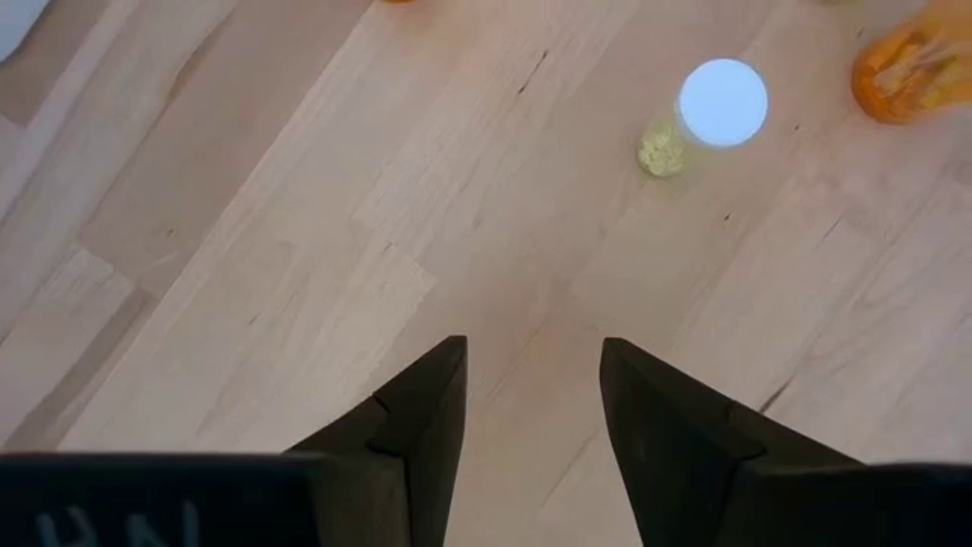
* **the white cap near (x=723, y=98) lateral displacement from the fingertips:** right: 60 mm
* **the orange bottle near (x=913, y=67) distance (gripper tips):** 206 mm
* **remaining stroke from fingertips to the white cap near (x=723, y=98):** 61 mm
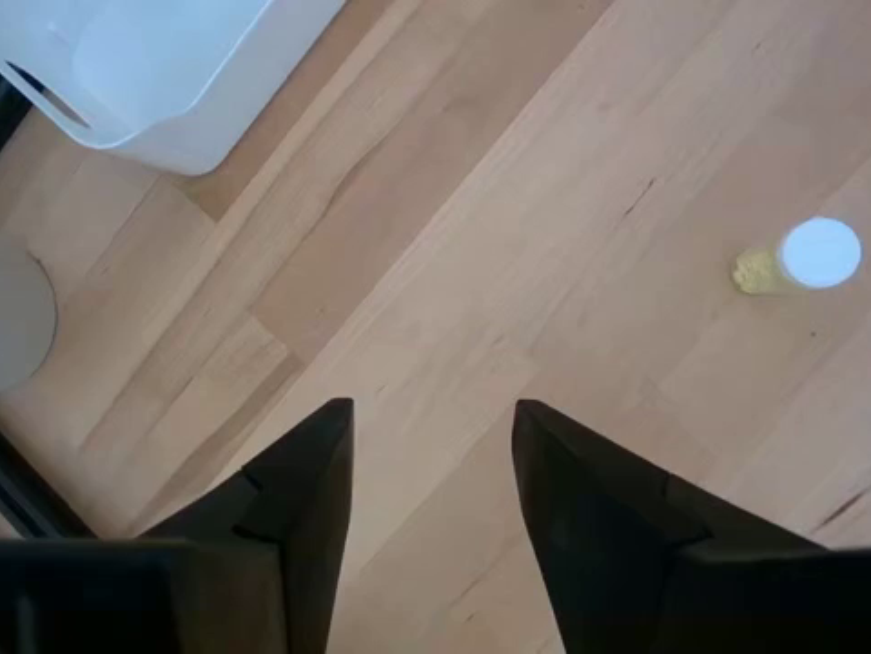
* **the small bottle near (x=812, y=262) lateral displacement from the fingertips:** right: 155 mm
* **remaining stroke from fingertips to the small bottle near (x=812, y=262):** 122 mm
